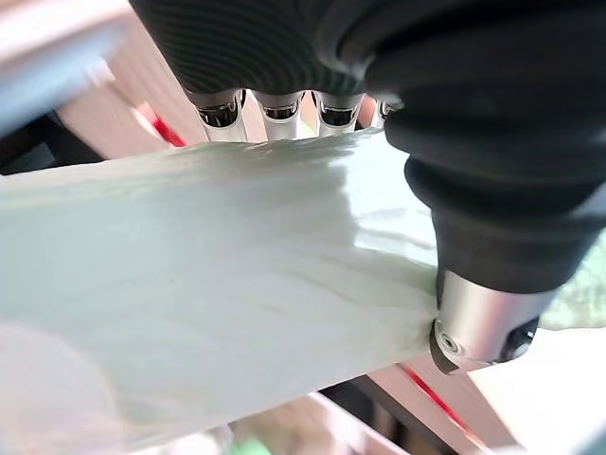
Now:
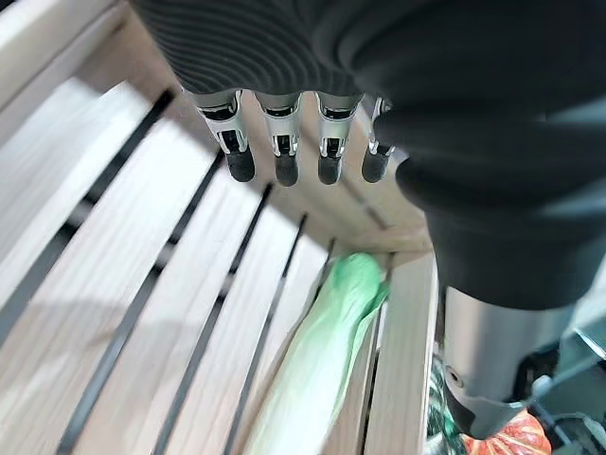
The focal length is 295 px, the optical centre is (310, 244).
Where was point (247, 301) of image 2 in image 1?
out of view
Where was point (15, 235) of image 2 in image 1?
out of view
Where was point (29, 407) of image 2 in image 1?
out of view
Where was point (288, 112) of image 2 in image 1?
on the gripper
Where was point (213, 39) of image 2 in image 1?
on the gripper
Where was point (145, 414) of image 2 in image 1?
out of view
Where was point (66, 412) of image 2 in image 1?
out of view
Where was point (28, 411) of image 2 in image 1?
out of view
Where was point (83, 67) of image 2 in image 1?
out of view
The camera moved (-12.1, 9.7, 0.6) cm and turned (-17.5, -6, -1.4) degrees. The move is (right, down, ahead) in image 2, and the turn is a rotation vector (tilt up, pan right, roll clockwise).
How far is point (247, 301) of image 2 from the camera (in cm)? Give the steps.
Match in image 1: out of view, so can't triangulate
Depth: about 36.8 cm
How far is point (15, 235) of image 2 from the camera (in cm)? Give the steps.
Match in image 1: out of view, so can't triangulate
Depth: about 22.2 cm
